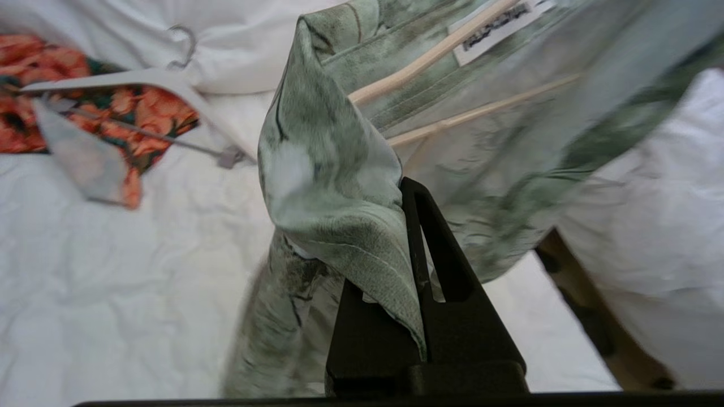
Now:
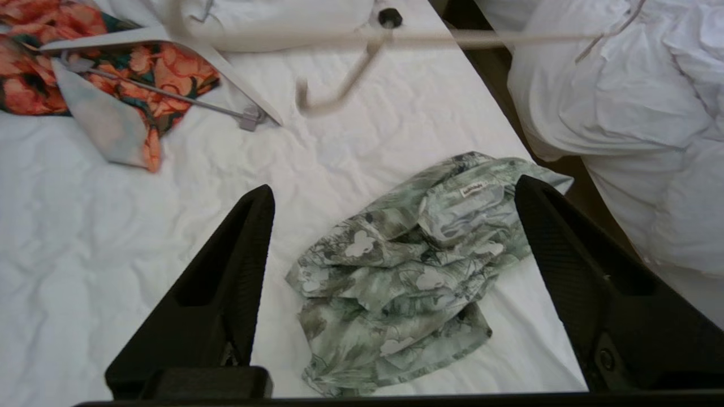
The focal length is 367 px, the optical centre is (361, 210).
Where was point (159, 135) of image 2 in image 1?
[139, 173]
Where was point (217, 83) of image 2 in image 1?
[196, 123]
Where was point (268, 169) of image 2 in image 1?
[246, 206]
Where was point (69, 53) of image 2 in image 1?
[51, 94]
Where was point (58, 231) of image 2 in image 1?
[33, 269]
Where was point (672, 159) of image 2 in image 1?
[615, 193]
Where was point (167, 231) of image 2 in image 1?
[145, 267]
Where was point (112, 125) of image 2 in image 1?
[93, 163]
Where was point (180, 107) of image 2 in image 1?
[160, 146]
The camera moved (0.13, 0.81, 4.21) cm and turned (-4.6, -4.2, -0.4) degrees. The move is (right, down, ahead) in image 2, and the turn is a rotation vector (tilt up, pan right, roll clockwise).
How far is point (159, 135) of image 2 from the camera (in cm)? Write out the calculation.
Match in image 1: (139, 173)
Lens distortion: small
With the camera's turn undone = (139, 173) rotated by (4.6, 4.2, 0.4) degrees = (172, 144)
Shift in x = 172 - 159 = 13 px
Pixels from centre = 172 - 361 = -189 px
Depth = (focal length × move right - pixels from centre × move ahead) / shift = (367 × 0.13 - (-189) × 4.21) / 13 = (47.71 - (-795.69)) / 13 = 843.4 / 13 = 64.9 cm
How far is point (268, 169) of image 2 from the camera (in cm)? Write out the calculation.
Match in image 1: (246, 206)
Lens distortion: small
With the camera's turn undone = (246, 206) rotated by (4.6, 4.2, 0.4) degrees = (275, 176)
Shift in x = 275 - 268 = 7 px, too small to triangulate
Estimated depth ≈ 64.8 cm
